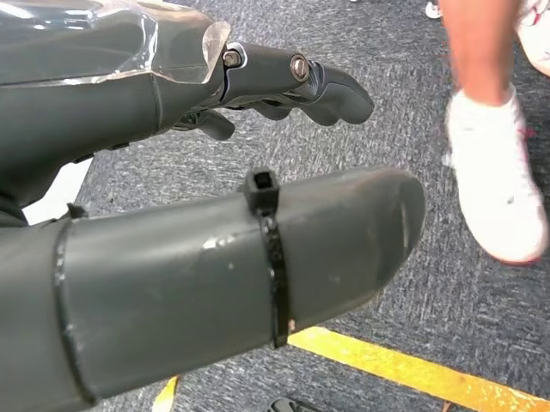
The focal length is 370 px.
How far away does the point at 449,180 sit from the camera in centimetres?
59.9

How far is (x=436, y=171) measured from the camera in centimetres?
61.3

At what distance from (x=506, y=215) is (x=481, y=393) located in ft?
0.789

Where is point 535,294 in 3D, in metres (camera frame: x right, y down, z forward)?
(0.354, 0.121, 0.500)

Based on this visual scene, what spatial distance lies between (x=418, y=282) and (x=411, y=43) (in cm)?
46.0

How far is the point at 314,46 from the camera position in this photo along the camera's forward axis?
818 mm

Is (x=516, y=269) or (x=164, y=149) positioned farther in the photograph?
(x=164, y=149)

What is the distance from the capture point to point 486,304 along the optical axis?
522 mm

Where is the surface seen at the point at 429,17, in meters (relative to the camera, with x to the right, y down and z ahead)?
(0.301, -0.368, 0.715)

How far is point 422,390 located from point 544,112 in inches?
17.99

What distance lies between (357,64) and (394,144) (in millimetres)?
206

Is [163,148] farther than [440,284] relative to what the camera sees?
Yes

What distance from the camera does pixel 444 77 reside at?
2.171ft

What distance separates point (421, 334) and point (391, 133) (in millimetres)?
345

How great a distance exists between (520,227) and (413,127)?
0.834ft

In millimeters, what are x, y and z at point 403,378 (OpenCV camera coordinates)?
(187, 252, 538)

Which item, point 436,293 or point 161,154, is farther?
point 161,154

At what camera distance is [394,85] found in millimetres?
702

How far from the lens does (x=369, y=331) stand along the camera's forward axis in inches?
22.77

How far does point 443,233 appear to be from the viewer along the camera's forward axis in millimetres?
577

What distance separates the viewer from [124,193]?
37.16 inches
